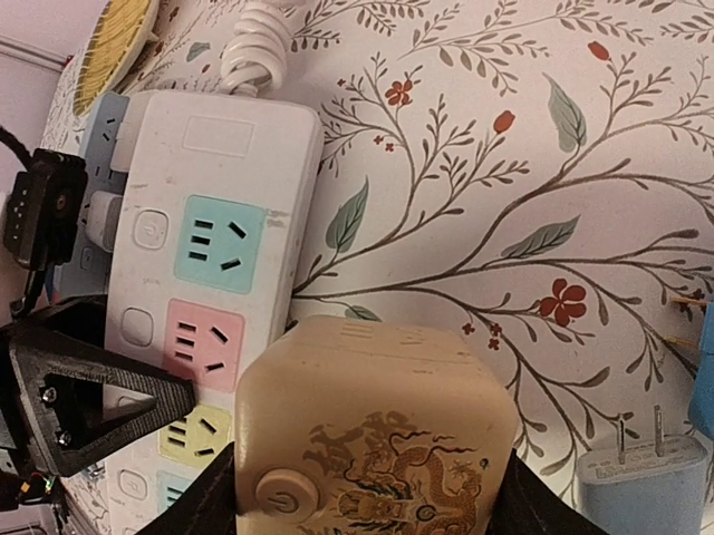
Question: The point at x=387, y=224 is how far from the camera?
1) 0.148 m
2) 0.222 m
Answer: 1

Question: The point at x=119, y=205 is how far from the camera?
1) 0.915 m
2) 0.235 m
3) 0.369 m
4) 0.581 m
Answer: 2

Question: The point at x=640, y=50 is how far from the camera?
1) 0.100 m
2) 0.201 m
Answer: 1

Question: The point at x=220, y=341 is how far from the camera?
1) 0.236 m
2) 0.141 m
Answer: 2

Question: The point at x=412, y=229 is how far from the camera?
1) 0.143 m
2) 0.089 m
Answer: 1

